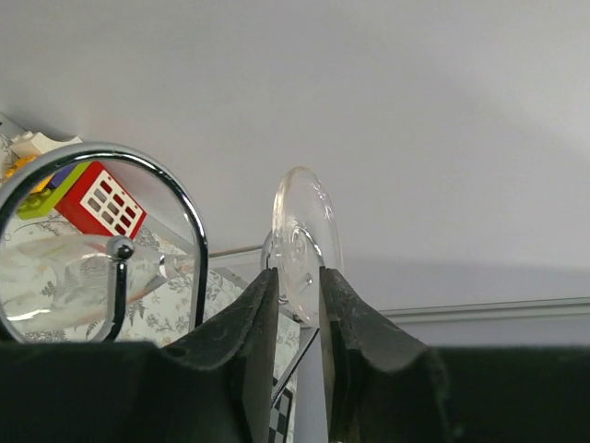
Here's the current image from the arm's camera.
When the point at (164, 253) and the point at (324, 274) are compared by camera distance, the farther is the point at (164, 253).
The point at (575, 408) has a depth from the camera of 2.9 centimetres.
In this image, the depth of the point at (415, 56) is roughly 31.6 centimetres.
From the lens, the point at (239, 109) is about 38.1 centimetres away.
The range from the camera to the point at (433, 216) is 53.2 centimetres.
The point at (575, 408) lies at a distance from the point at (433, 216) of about 53.0 centimetres.
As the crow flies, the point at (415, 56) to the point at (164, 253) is 42.6 centimetres.
